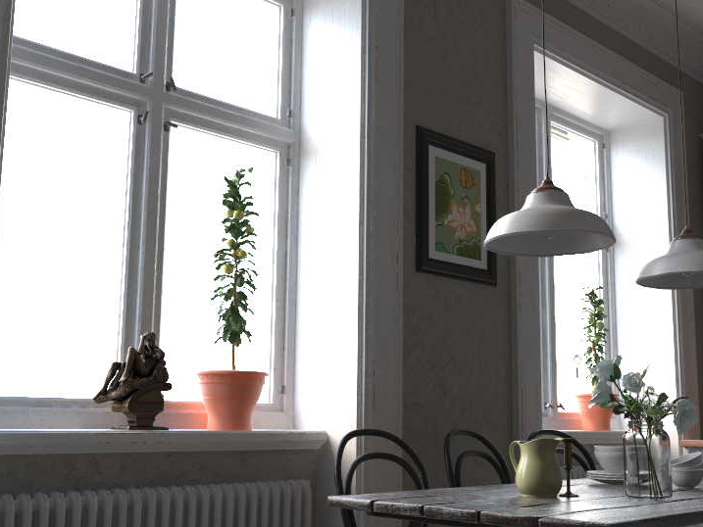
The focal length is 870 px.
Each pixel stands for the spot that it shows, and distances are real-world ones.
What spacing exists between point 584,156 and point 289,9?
29.9 feet

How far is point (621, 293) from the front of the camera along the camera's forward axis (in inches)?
206

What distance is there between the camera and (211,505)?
113 inches

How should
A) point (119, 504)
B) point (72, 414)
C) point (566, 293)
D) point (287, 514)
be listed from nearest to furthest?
point (119, 504) < point (72, 414) < point (287, 514) < point (566, 293)

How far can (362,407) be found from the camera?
10.5 ft

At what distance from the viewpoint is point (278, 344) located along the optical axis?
3.48 m

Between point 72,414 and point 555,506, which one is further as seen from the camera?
point 72,414

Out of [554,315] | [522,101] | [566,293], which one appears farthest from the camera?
[566,293]

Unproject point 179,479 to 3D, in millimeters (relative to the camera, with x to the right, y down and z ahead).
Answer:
(-572, 721, 2894)

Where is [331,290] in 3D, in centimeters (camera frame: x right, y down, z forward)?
(-8, 11, 337)

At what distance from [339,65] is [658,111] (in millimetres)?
2473

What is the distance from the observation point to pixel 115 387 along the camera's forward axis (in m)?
2.83

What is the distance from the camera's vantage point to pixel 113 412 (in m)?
2.93

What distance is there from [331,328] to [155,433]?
0.84m

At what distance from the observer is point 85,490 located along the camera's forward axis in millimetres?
2668

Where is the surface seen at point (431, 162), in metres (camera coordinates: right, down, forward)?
(0.34, -0.42, 3.64)

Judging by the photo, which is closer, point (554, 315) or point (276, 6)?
point (276, 6)

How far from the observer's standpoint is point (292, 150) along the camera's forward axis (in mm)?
3628

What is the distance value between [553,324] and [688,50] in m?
2.06

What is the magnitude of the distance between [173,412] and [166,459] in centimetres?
24

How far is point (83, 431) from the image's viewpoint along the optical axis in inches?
104

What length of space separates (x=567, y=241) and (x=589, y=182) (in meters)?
9.91

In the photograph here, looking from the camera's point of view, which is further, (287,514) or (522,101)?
(522,101)
